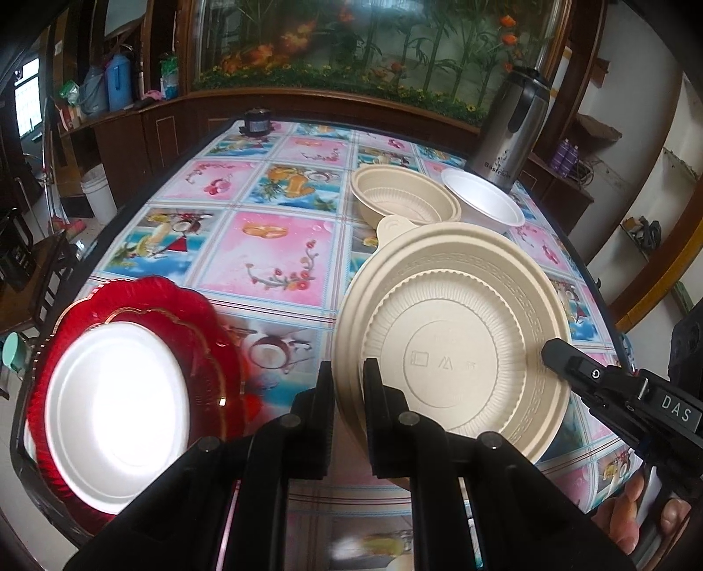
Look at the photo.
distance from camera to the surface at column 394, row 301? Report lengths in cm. approx. 14.8 cm
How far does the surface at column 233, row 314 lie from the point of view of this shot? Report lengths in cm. approx. 22.0 cm
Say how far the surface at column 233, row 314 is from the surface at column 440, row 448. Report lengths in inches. approx. 8.0 in
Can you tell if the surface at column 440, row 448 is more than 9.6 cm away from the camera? no
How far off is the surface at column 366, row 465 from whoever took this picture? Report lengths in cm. approx. 16.1 cm
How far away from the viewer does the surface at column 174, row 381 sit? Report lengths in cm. approx. 13.6 cm
